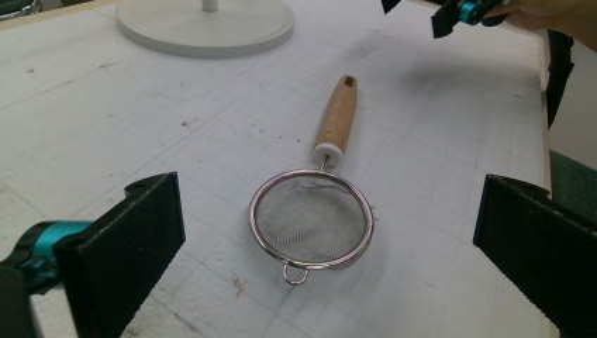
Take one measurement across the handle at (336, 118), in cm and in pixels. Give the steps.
Physical span ≈ 2.2 cm
Opposite edges: (324, 115), (351, 123)
Apparent span = √((351 − 324)² + (123 − 115)²) = 28 px
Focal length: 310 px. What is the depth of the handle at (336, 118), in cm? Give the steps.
Distance from the camera = focal length × physical span / apparent span = 310 × 2.2 / 28 = 24.4 cm
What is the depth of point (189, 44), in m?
0.308
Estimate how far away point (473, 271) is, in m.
0.176
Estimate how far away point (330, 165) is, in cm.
22.1
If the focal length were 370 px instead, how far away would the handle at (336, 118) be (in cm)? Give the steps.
Distance from the camera = focal length × physical span / apparent span = 370 × 2.2 / 28 = 29.1 cm
